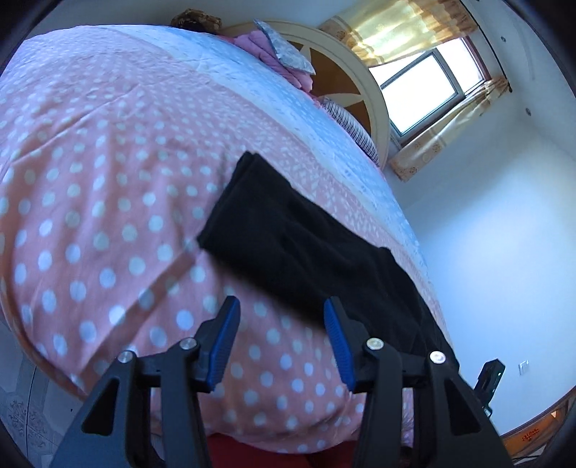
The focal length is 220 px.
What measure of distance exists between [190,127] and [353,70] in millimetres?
1818

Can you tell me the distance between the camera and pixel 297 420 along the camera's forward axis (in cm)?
11.7

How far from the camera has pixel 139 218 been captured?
11.2 cm

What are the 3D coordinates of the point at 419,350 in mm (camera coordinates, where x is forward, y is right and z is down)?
(244, 198, 149)

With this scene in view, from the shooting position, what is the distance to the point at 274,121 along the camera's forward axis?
0.38 meters

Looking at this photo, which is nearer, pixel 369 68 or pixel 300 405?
pixel 300 405

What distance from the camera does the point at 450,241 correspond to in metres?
1.59

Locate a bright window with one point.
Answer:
(428, 86)

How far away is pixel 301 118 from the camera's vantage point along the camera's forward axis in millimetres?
570

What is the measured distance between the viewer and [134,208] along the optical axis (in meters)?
0.11

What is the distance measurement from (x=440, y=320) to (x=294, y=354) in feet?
2.25

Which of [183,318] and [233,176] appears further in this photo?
[233,176]

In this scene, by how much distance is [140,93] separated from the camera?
0.16 metres

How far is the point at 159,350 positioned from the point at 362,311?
7.27 inches

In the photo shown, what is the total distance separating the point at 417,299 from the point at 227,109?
1.329ft

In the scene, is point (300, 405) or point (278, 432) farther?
point (300, 405)

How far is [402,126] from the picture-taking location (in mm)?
1704

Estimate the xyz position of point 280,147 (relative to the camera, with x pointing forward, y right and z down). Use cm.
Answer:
(33.0, -0.2, -15.9)
